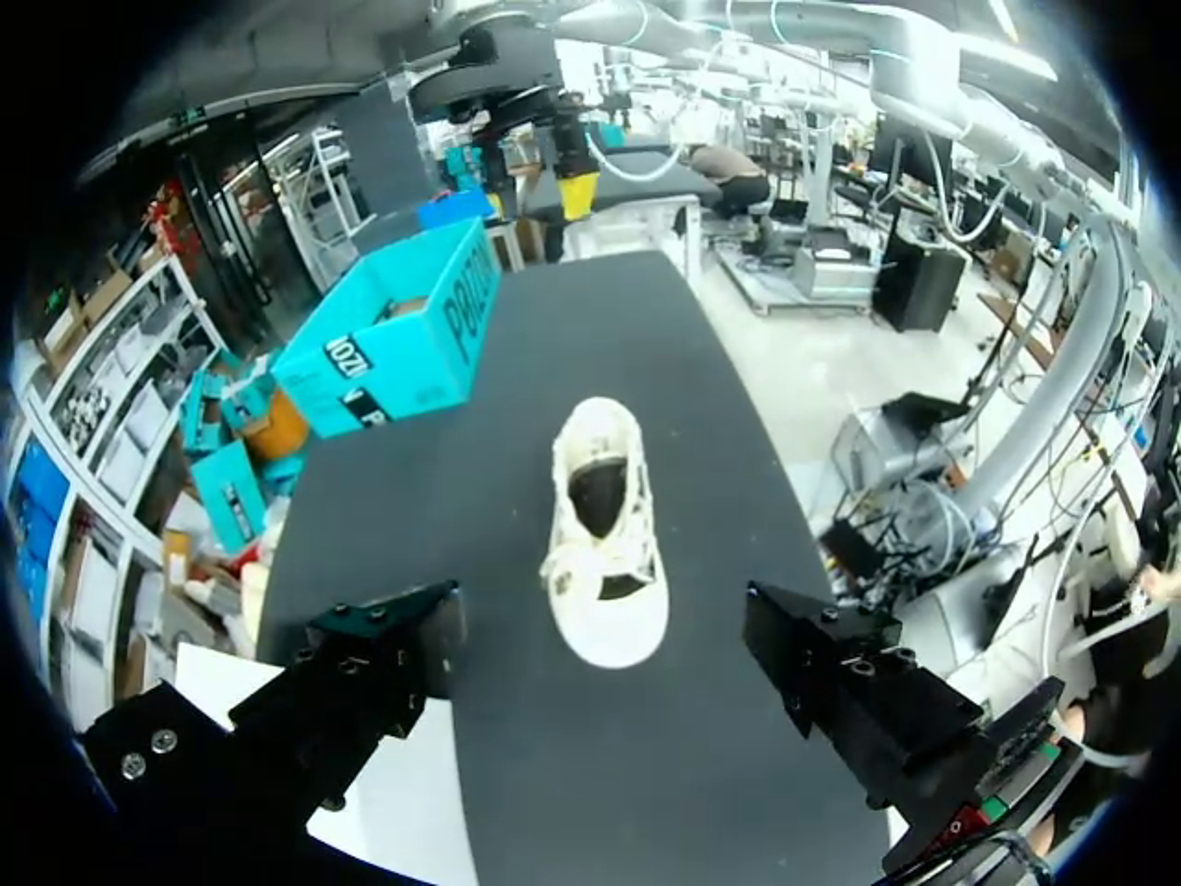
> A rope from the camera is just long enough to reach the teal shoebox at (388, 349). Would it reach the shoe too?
yes
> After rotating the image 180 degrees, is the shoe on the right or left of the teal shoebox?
left
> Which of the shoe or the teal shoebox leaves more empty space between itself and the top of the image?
the shoe
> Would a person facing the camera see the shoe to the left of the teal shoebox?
yes
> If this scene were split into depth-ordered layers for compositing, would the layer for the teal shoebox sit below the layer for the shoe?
yes
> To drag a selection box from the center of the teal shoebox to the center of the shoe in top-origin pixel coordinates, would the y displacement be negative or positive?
positive
